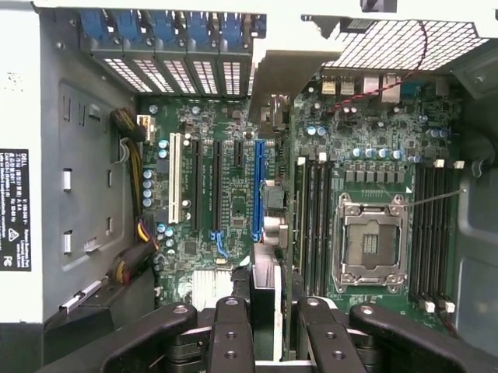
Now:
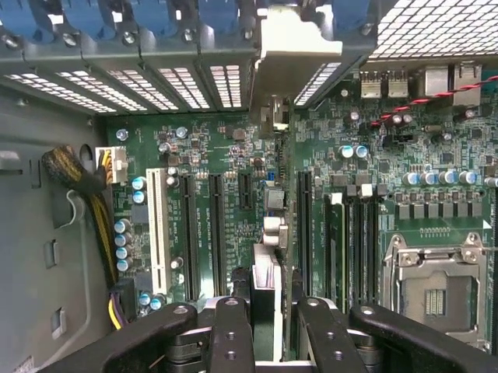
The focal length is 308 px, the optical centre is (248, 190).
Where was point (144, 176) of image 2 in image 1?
[167, 139]
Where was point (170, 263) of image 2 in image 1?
[181, 202]
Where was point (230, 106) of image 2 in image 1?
[232, 93]
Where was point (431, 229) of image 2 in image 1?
[369, 191]
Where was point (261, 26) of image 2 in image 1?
[253, 42]
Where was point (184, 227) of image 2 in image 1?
[193, 177]
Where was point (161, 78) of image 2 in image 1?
[193, 68]
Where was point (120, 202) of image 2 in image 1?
[148, 157]
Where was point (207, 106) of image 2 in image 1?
[216, 92]
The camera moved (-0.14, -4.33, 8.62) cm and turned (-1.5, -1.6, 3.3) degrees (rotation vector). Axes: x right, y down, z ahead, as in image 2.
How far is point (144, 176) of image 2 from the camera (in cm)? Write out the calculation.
Match in image 1: (167, 139)
Lens distortion: small
With the camera's turn undone = (167, 139) rotated by (1.5, 1.6, -3.3) degrees = (173, 136)
Shift in y = 136 - 176 = -40 px
Pixels from centre = 136 - 190 = -54 px
Depth = (focal length * move down - pixels from centre * move ahead) / shift = (308 * (-4.33) - (-54) * 8.62) / (-40) = (-1333.64 - (-465.48)) / (-40) = -868.16 / (-40) = 21.7 cm
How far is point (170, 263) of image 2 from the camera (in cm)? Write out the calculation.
Match in image 1: (181, 202)
Lens distortion: small
With the camera's turn undone = (181, 202) rotated by (1.5, 1.6, -3.3) degrees = (191, 197)
Shift in y = 197 - 263 = -66 px
Pixels from centre = 197 - 190 = 7 px
Depth = (focal length * move down - pixels from centre * move ahead) / shift = (308 * (-4.33) - 7 * 8.62) / (-66) = (-1333.64 - 60.34) / (-66) = -1393.98 / (-66) = 21.1 cm
